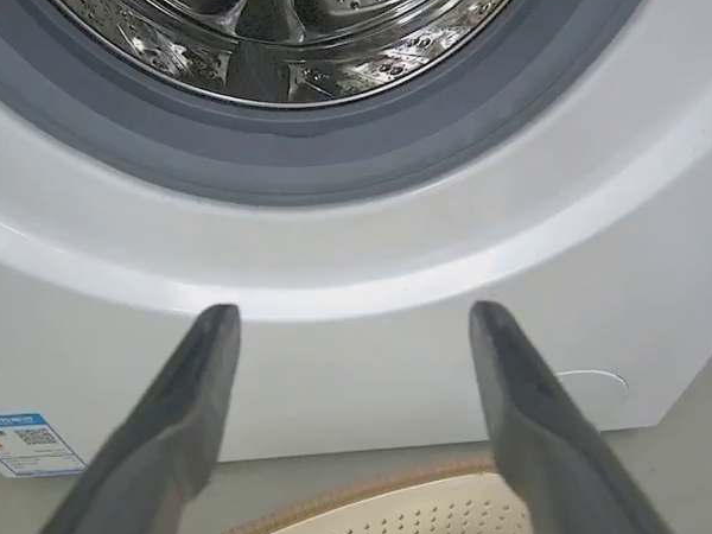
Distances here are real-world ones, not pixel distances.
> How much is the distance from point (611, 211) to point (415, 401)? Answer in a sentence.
It's about 22.1 cm.
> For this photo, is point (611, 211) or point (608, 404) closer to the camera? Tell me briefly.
Going with point (611, 211).
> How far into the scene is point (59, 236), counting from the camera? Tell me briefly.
34.2 cm.
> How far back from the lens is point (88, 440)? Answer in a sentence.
Its depth is about 48.3 cm.
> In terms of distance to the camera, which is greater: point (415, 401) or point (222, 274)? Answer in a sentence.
The farther one is point (415, 401).
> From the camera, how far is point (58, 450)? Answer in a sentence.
I'd say 49.4 cm.
